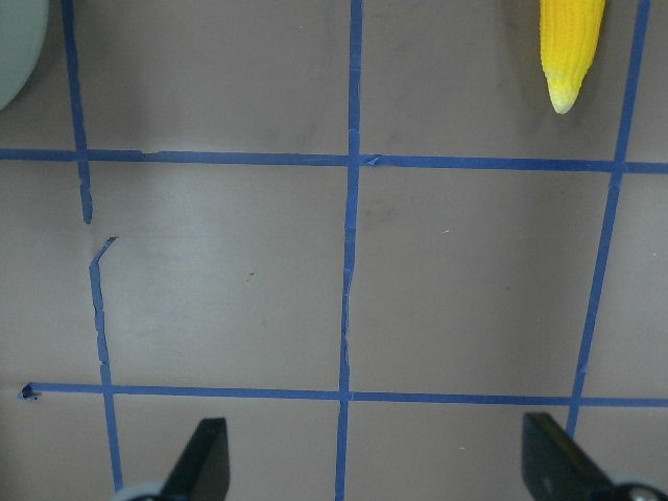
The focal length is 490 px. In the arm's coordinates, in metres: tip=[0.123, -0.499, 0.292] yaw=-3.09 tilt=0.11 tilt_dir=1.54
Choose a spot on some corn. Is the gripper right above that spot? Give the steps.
Corn: at (569, 21)
Going straight down, the gripper lands at: (354, 245)
Error right in the image ≈ 0.164 m
Error up in the image ≈ 0.180 m
Image right, in the arm's axes = (cos(yaw), sin(yaw)) = (cos(-3.09), sin(-3.09)) = (-0.999, -0.052)
Image up, in the arm's axes = (-sin(yaw), cos(yaw)) = (0.052, -0.999)
Move = error right * image right + error up * image up = 0.164 * (-0.999, -0.052) + 0.180 * (0.052, -0.999) = (-0.154, -0.188) m
Target = tip + move = (0.123, -0.499) + (-0.154, -0.188) = (-0.031, -0.687) m
Length of the move = sqrt((-0.154)^2 + (-0.188)^2) = 0.243 m
Lined up (within 0.02 m)? 0.243 >= 0.02, so no
